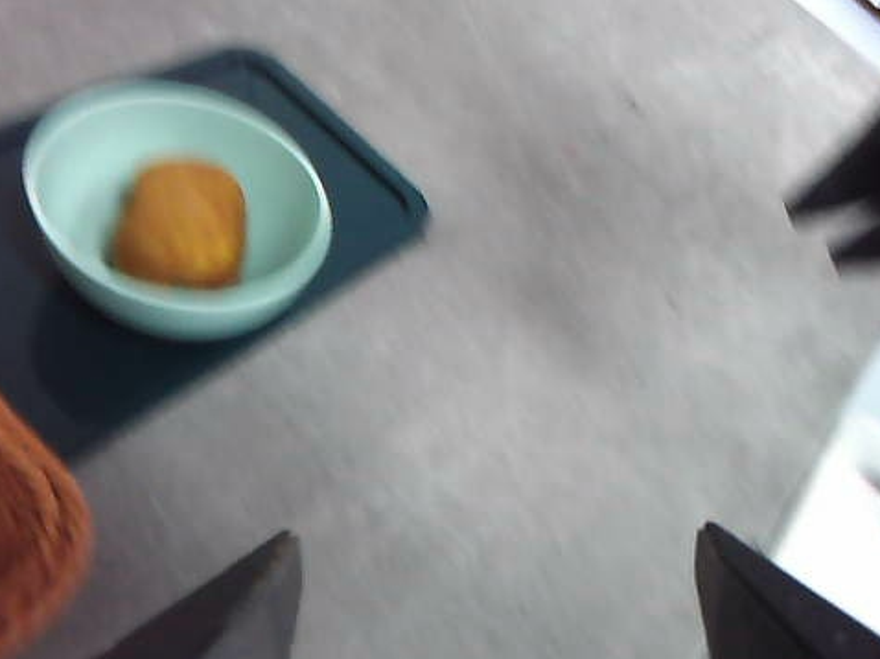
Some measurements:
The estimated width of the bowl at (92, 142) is 12 centimeters.
